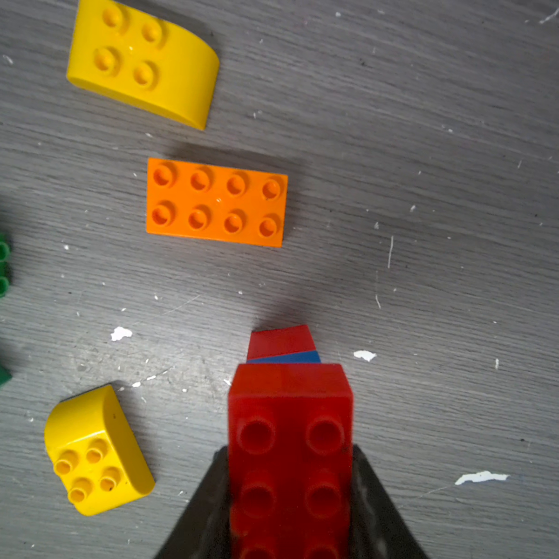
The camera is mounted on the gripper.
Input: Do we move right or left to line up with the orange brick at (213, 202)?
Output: left
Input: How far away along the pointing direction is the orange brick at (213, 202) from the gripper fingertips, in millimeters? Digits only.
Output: 77
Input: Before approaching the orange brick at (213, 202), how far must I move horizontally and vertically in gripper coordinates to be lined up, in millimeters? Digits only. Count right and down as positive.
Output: [-38, -55]
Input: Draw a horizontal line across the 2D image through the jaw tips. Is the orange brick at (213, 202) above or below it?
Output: above
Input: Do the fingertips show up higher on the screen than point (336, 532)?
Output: yes
